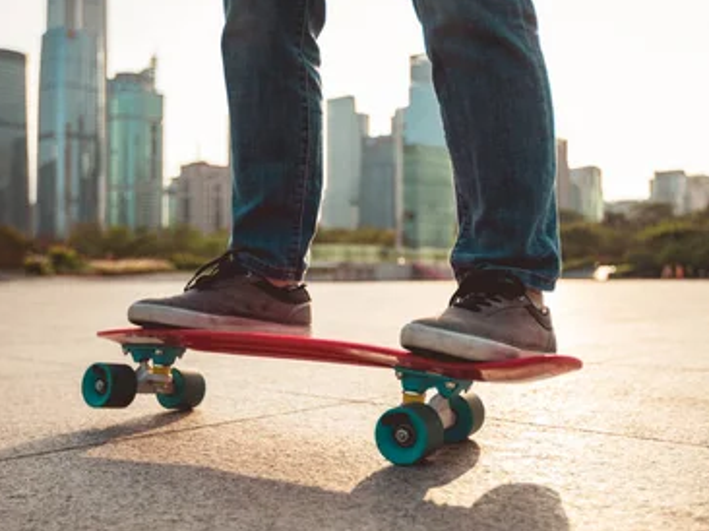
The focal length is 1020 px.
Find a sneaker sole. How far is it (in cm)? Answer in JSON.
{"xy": [210, 320], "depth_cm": 118.5}
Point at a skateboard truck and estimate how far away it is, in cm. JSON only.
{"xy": [427, 417], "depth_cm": 99.4}
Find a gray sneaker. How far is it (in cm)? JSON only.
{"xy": [229, 303], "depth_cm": 121.2}
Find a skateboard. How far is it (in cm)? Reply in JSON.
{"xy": [392, 425], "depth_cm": 99.9}
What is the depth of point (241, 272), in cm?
124.2
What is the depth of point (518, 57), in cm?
109.1
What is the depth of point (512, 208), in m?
1.08
